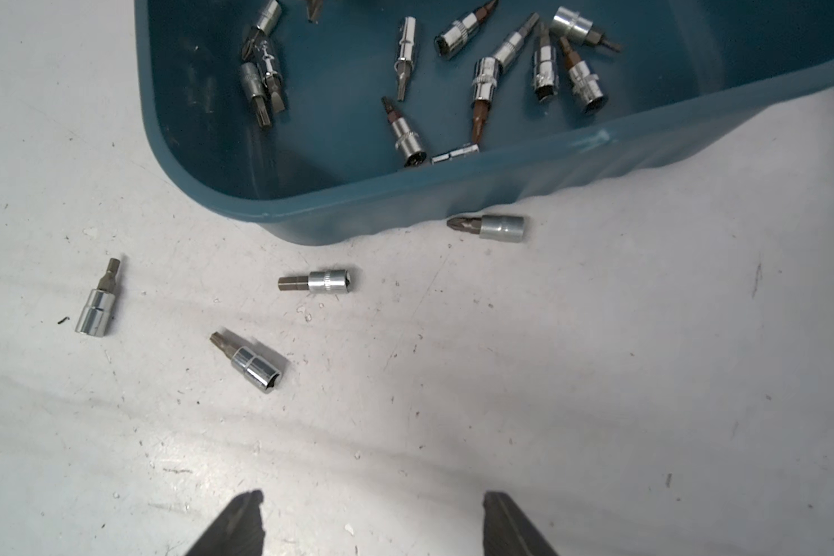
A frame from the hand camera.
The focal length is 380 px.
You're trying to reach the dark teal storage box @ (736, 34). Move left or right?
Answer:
right
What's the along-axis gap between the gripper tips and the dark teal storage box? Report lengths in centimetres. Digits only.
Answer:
13.2
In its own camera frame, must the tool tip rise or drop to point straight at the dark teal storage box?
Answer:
up
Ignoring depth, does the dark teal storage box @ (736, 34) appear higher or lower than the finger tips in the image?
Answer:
higher
